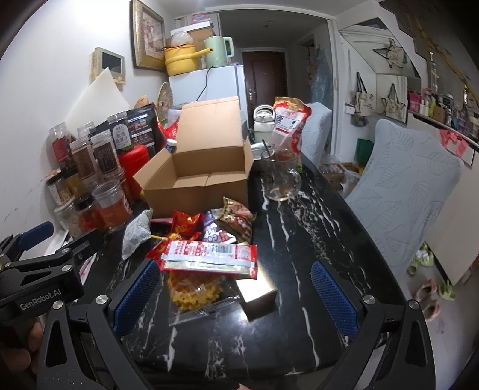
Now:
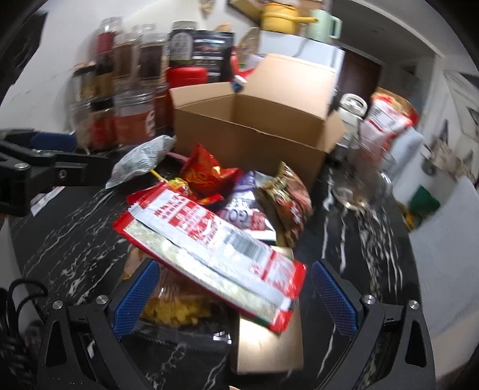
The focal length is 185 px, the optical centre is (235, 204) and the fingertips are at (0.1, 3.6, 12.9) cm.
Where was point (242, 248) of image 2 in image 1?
[221, 250]
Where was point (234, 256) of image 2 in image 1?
[219, 254]
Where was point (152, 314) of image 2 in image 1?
[196, 303]
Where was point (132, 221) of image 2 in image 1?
[165, 262]
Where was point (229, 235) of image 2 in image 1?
[212, 247]
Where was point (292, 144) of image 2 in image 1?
[224, 184]
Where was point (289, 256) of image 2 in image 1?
[246, 244]
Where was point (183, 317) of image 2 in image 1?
[211, 295]
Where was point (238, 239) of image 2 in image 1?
[217, 247]
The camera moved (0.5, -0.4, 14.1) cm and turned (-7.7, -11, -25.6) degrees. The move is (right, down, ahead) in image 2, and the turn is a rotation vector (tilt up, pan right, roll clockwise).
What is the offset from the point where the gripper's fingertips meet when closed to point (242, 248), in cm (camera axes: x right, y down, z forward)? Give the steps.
Same point in image 1: (221, 250)
Lens distortion: small
Without the rotation = (221, 250) rotated by (7.7, 11, 25.6) degrees = (243, 222)
Parallax in y = 222 - 248 = -26 px
Pixels from centre = 222 - 204 = 18 px
Depth = (focal length * move down - pixels from centre * move ahead) / parallax = (185 * (-0.4) - 18 * 14.1) / (-26) = (-74 - 253.8) / (-26) = -327.8 / (-26) = 12.6 cm
Right of the camera = (x - centre x) * depth / focal length = (242 - 235) * 12.6 / 185 = 0.5 cm
Down from the camera = (y - centre y) * depth / focal length = (248 - 204) * 12.6 / 185 = 3.0 cm
From the fingertips = (right, down, depth) - fingertips = (0.5, 3.0, 12.6) - (0.1, 3.6, 12.9) = (0.4, -0.6, -0.3) cm
Would closing now pinch that exact spot? yes
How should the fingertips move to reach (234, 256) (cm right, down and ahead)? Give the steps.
Same point in image 1: (219, 254)
Lens distortion: small
Without the rotation = (219, 254) rotated by (7.7, 11, 25.6) degrees = (239, 225)
Parallax in y = 225 - 256 = -31 px
Pixels from centre = 225 - 204 = 21 px
Depth = (focal length * move down - pixels from centre * move ahead) / parallax = (185 * (-0.4) - 21 * 14.1) / (-31) = (-74 - 296.1) / (-31) = -370.1 / (-31) = 11.9 cm
Right of the camera = (x - centre x) * depth / focal length = (234 - 235) * 11.9 / 185 = -0.1 cm
Down from the camera = (y - centre y) * depth / focal length = (256 - 204) * 11.9 / 185 = 3.3 cm
From the fingertips = (right, down, depth) - fingertips = (-0.1, 3.3, 11.9) - (0.1, 3.6, 12.9) = (-0.2, -0.3, -1.0) cm
Would closing now pinch that exact spot? yes
